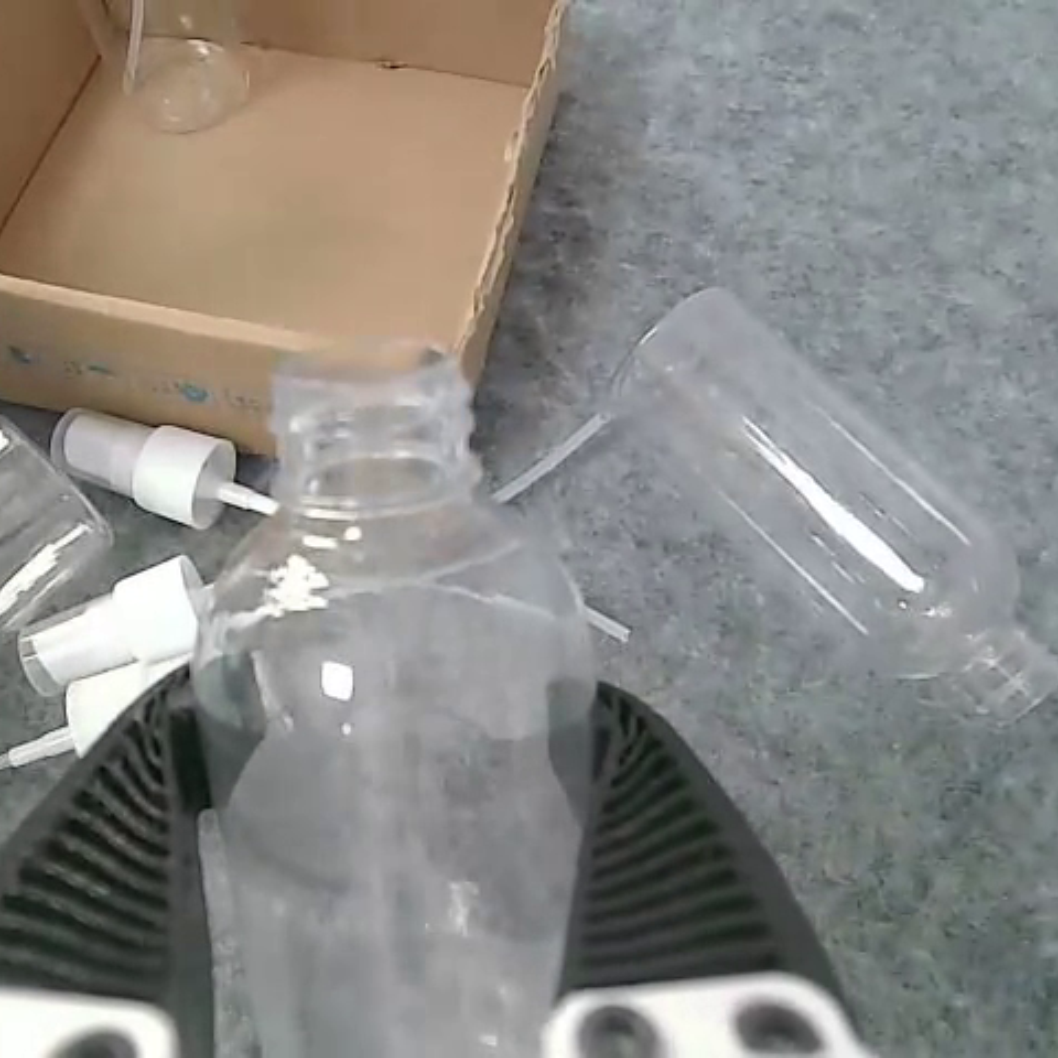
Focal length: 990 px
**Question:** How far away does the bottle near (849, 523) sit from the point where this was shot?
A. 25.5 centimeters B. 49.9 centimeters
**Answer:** A

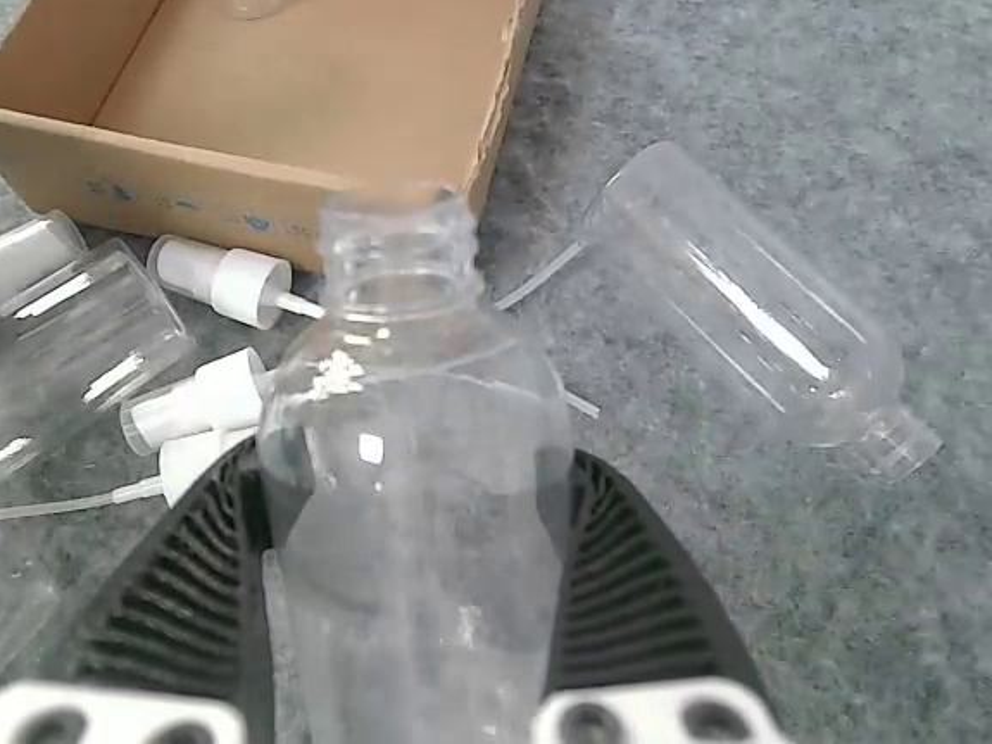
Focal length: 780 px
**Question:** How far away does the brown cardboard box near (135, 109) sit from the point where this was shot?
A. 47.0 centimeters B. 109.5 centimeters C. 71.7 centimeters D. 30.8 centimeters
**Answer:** D

